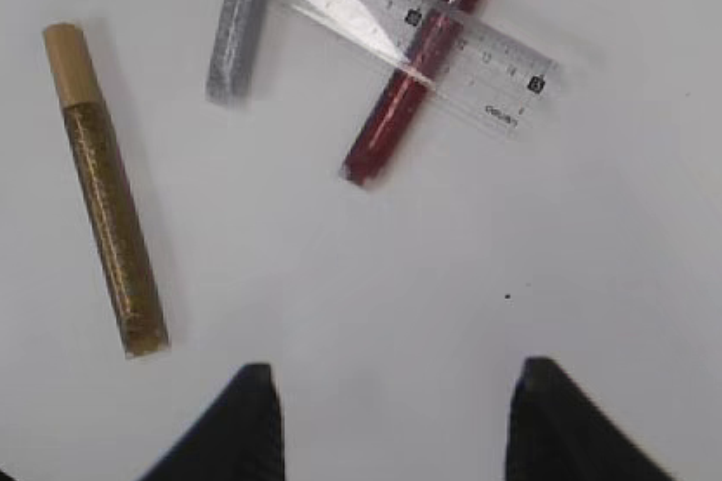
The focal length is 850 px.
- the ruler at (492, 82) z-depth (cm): 29.9
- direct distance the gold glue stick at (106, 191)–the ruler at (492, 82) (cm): 14.9
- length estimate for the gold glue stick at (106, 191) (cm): 12.9
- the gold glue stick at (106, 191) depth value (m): 0.321
